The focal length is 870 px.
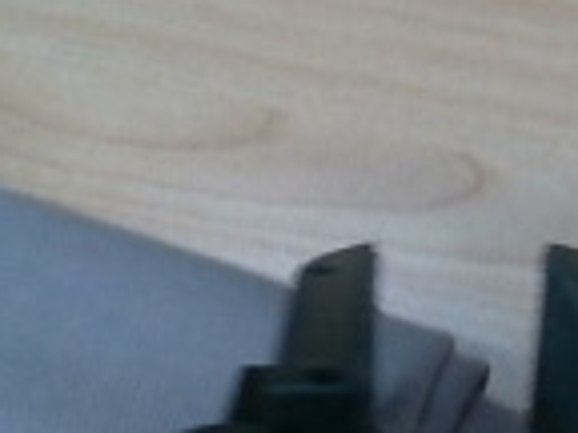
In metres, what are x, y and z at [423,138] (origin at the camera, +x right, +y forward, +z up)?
(0.025, 0.158, 0.014)

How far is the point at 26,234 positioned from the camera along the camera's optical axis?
137 mm

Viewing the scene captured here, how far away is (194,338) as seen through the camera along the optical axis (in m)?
0.113

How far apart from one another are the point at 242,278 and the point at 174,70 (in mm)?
71

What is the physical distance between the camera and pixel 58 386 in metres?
0.108

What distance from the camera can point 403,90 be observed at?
166 millimetres

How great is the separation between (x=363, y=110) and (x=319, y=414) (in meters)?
0.097

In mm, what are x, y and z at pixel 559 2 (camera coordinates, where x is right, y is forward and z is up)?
(53, 168, 41)

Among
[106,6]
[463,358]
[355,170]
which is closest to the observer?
[463,358]

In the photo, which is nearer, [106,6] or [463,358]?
[463,358]

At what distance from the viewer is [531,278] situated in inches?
5.40

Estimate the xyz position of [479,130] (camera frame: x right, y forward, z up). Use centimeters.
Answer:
(3.5, 15.6, 1.5)

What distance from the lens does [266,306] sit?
11.8cm

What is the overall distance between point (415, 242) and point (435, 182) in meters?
0.013

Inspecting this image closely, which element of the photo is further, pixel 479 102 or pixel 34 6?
pixel 34 6

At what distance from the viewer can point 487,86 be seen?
161 millimetres

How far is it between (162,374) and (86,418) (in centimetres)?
1.1

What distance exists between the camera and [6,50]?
200 millimetres

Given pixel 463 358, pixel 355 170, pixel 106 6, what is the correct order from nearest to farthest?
pixel 463 358 < pixel 355 170 < pixel 106 6

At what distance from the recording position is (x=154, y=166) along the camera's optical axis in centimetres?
17.1

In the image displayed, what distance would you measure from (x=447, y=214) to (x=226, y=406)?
65 millimetres
